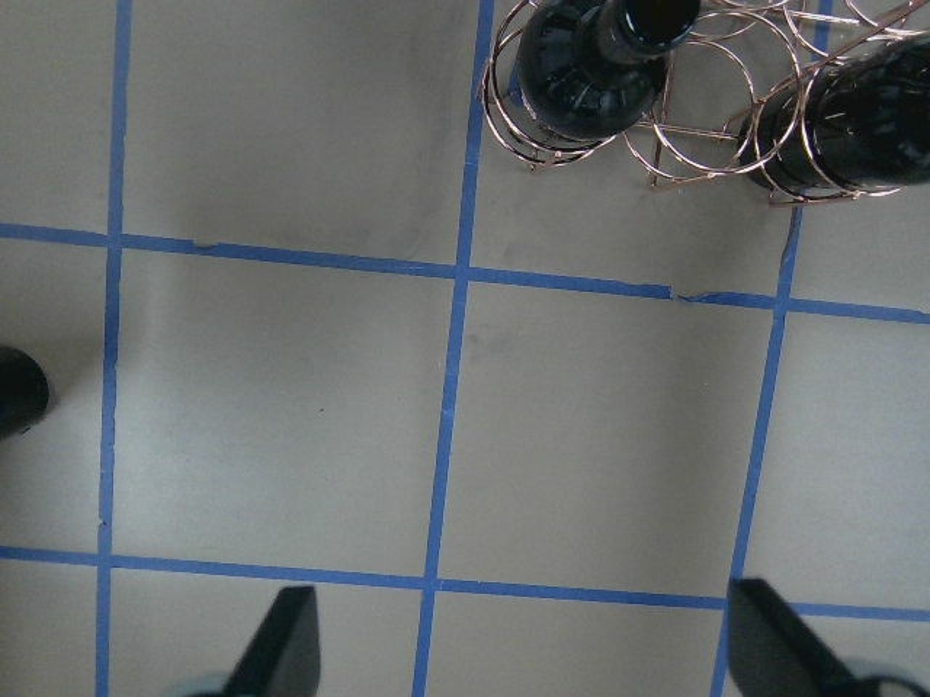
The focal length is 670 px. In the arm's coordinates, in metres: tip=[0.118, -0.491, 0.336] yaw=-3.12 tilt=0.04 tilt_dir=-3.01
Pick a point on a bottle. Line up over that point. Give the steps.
Bottle: pixel (592, 64)
Spot straight below the gripper: (469, 387)
Offset right in the picture ≈ 0.047 m
Offset up in the picture ≈ 0.165 m
Picture right, in the arm's axes = (cos(yaw), sin(yaw)) = (cos(-3.12), sin(-3.12)) = (-1.000, -0.022)
Picture up, in the arm's axes = (-sin(yaw), cos(yaw)) = (0.022, -1.000)
Move = offset right × picture right + offset up × picture up = 0.047 × (-1.000, -0.022) + 0.165 × (0.022, -1.000) = (-0.043, -0.166) m
New position = tip + move = (0.118, -0.491) + (-0.043, -0.166) = (0.075, -0.657) m
Length of the move = √((-0.043)² + (-0.166)²) = 0.171 m
Lined up before moving (within 0.02 m)? 0.171 ≥ 0.02, so no
